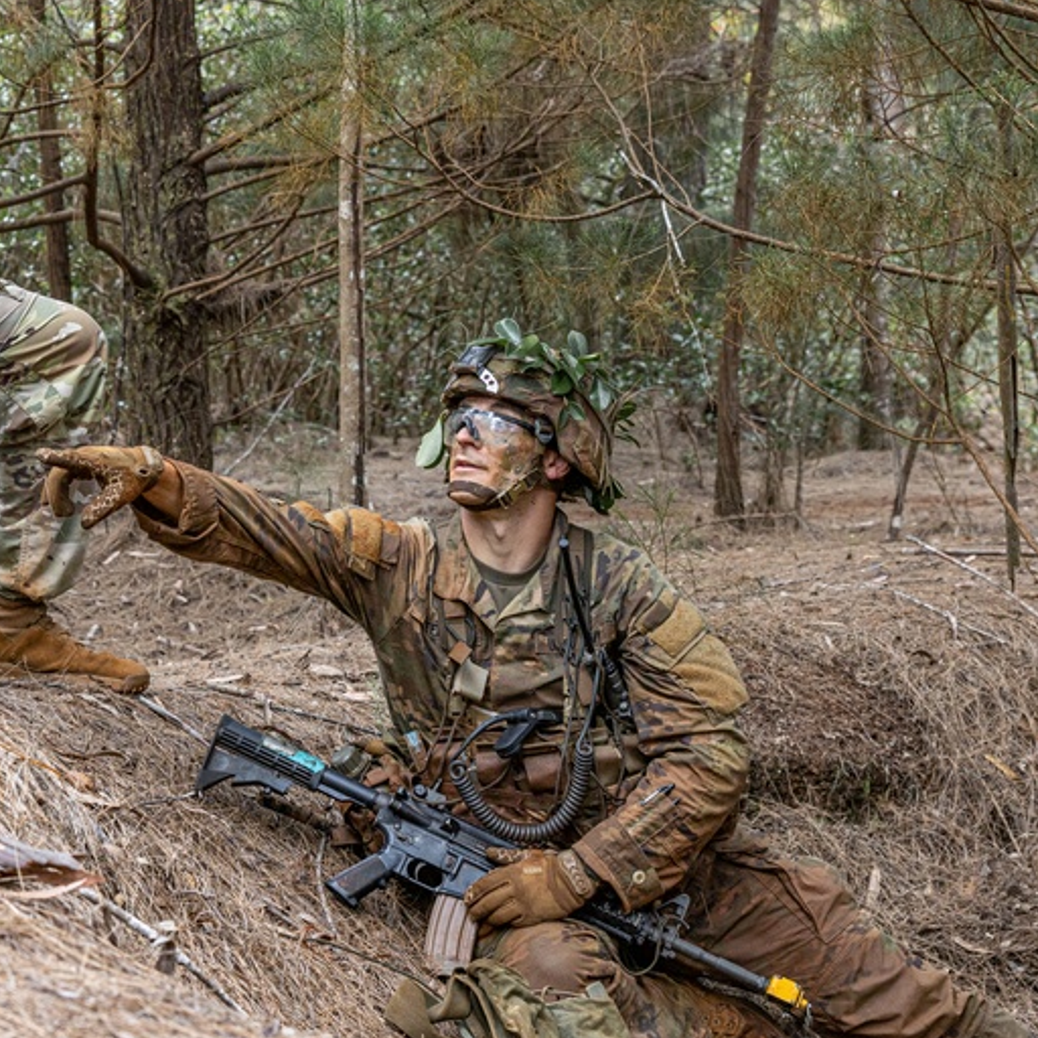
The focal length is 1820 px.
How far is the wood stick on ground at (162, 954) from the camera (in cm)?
321.1
